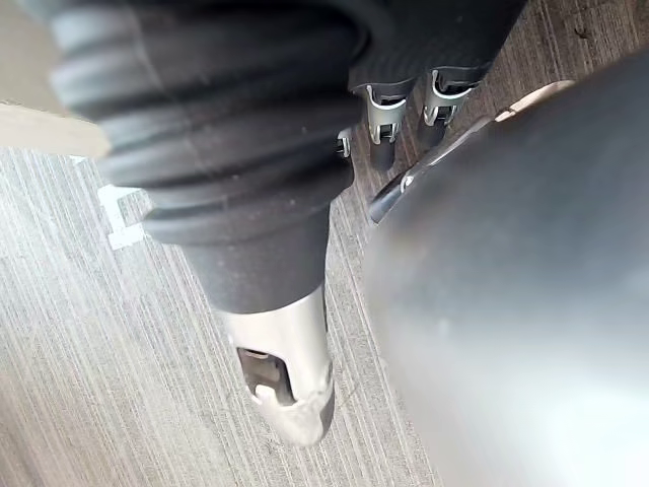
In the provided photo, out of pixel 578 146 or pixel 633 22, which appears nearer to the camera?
pixel 578 146

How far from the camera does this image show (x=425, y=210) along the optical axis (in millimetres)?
115

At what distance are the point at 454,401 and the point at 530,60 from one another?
2.063 ft

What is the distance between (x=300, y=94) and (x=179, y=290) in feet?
2.348

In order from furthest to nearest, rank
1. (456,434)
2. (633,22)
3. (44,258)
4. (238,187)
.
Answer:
1. (44,258)
2. (633,22)
3. (456,434)
4. (238,187)

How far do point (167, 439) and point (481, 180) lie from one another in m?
0.975

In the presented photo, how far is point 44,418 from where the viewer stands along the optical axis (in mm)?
927

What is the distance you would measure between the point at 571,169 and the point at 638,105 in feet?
0.071

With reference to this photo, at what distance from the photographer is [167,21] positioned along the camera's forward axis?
0.068 metres

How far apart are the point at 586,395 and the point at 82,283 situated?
3.195 ft

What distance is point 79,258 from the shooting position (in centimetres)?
76.6

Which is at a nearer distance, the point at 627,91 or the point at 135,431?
the point at 627,91

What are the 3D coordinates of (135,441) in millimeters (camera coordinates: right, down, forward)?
(-499, 510, 835)

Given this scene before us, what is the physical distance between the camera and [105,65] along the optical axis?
0.074m

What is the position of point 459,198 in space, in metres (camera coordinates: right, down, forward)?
(0.046, -0.018, 0.099)

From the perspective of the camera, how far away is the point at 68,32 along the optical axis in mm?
74

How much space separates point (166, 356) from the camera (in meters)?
0.752

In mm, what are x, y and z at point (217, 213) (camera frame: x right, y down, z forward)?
(-20, -9, 63)

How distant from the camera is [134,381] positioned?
0.799 metres

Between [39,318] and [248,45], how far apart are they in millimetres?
1120

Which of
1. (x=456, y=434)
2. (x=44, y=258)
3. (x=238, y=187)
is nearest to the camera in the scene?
(x=238, y=187)

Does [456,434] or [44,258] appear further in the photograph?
[44,258]

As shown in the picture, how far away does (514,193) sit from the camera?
82 mm
